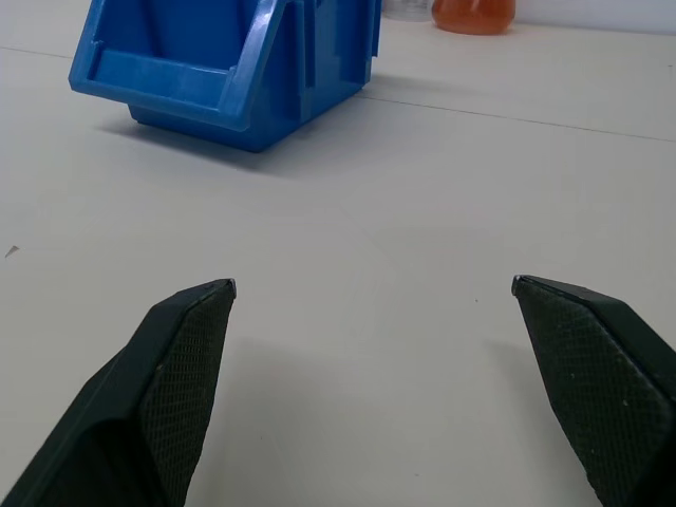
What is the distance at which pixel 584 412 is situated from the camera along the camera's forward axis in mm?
74

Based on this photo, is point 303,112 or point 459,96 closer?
point 303,112

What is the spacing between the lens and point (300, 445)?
0.314 ft

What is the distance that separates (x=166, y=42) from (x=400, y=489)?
0.268 metres

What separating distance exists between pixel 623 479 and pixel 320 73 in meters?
0.231

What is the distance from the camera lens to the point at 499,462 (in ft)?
0.309

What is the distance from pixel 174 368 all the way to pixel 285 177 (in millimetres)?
153

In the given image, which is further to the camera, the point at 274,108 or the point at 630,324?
the point at 274,108

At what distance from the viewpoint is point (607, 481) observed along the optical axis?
0.222 feet

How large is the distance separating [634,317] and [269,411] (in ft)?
0.253

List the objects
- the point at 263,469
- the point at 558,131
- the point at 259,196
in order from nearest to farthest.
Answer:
the point at 263,469, the point at 259,196, the point at 558,131

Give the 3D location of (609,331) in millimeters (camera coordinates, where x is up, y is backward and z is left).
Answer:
(-12, -68, -46)

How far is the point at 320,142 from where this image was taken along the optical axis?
243mm

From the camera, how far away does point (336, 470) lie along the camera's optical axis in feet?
0.307

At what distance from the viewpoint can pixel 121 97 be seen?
216 mm

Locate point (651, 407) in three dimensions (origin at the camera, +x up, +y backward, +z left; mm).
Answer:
(-21, -59, -45)

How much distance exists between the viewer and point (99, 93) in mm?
220

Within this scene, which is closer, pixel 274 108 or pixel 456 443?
pixel 456 443

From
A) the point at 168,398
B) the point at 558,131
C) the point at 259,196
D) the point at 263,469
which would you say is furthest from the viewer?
the point at 558,131

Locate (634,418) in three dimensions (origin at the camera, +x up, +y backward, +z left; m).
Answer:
(-0.024, -0.062, -0.045)

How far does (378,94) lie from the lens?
30.6 centimetres
